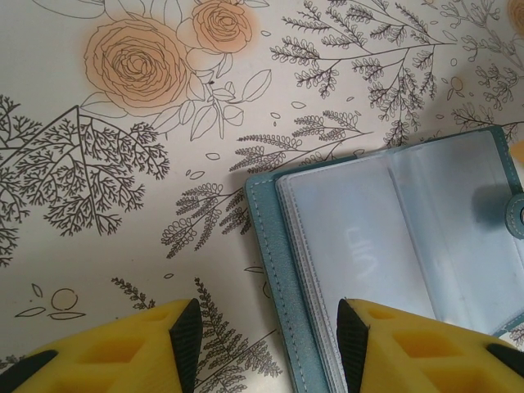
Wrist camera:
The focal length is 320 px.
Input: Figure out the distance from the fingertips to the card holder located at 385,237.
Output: 0.07 m.
